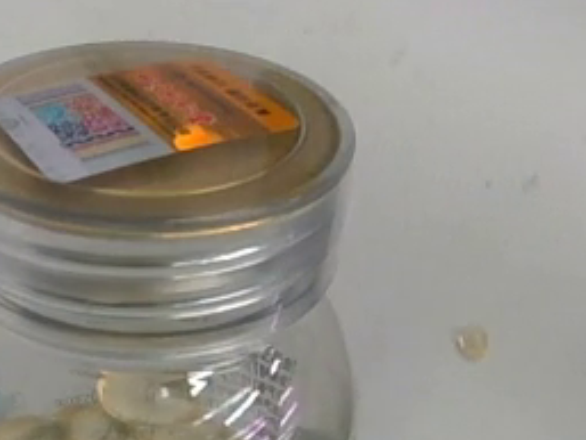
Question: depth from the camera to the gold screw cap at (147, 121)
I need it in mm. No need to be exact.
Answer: 80

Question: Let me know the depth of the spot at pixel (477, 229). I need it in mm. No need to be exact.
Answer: 426

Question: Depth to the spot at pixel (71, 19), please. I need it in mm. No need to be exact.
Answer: 422

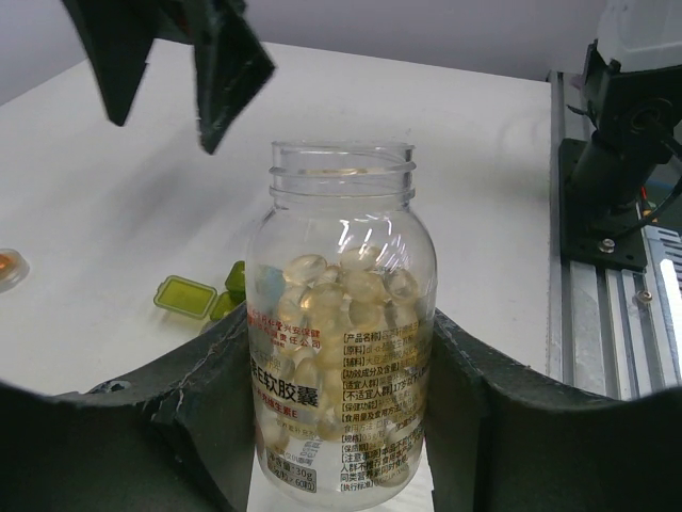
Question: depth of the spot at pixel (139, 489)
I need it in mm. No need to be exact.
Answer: 62

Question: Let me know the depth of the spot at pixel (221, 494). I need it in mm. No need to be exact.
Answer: 90

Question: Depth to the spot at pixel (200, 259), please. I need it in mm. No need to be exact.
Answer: 370

